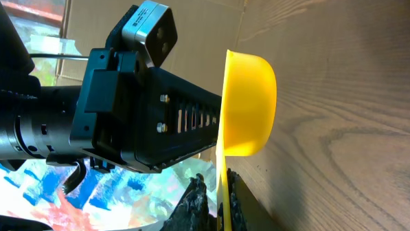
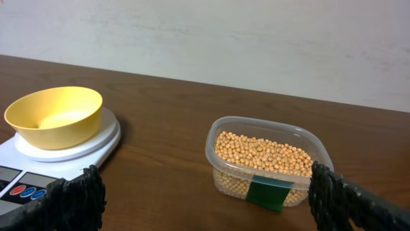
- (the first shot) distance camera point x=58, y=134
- 145 millimeters
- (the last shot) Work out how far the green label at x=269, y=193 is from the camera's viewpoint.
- 260 millimeters
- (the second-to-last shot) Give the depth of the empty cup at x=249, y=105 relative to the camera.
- 121 millimeters
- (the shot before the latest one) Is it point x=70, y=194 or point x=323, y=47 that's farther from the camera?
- Point x=70, y=194
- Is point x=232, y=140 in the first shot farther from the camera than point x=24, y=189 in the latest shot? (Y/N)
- N
